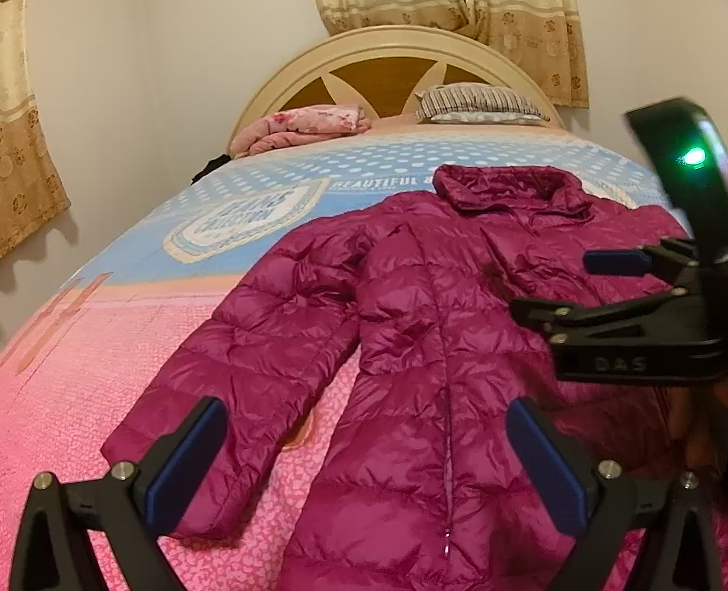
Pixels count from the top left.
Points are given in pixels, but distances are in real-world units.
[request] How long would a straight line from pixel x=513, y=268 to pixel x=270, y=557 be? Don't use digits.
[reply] twenty-eight centimetres
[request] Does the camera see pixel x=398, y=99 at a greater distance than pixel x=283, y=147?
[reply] yes
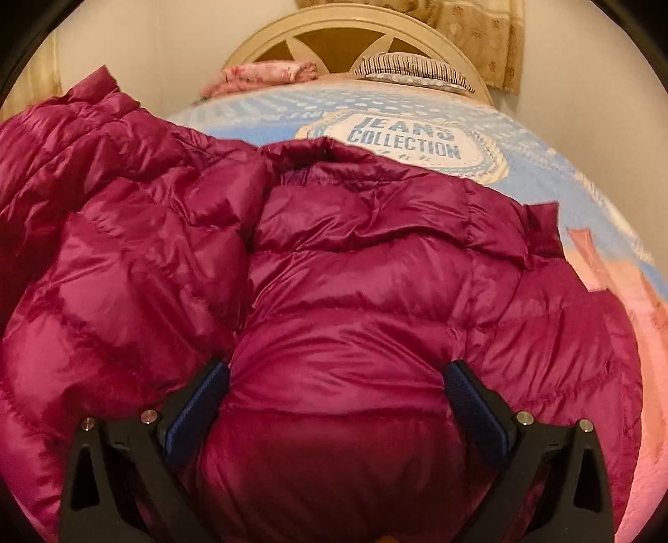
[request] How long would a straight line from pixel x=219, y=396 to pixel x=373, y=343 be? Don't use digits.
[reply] seven centimetres
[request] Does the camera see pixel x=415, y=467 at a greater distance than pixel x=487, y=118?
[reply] no
